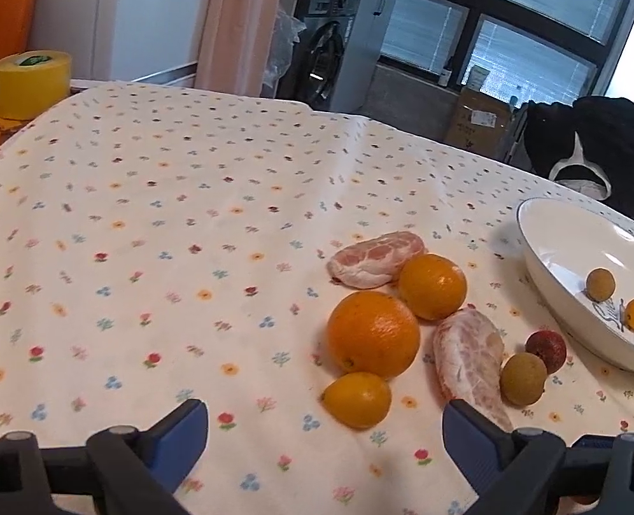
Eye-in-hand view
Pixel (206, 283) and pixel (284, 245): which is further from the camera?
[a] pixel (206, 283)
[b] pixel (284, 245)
[b]
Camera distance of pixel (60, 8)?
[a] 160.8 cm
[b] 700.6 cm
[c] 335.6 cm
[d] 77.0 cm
[d]
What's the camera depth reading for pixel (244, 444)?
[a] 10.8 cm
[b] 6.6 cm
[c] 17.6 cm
[c]
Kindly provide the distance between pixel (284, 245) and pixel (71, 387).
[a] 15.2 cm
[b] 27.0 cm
[a]
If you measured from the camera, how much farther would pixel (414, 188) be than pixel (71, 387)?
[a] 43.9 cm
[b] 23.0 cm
[b]
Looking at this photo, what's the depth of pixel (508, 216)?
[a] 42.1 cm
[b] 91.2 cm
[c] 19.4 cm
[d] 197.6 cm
[a]
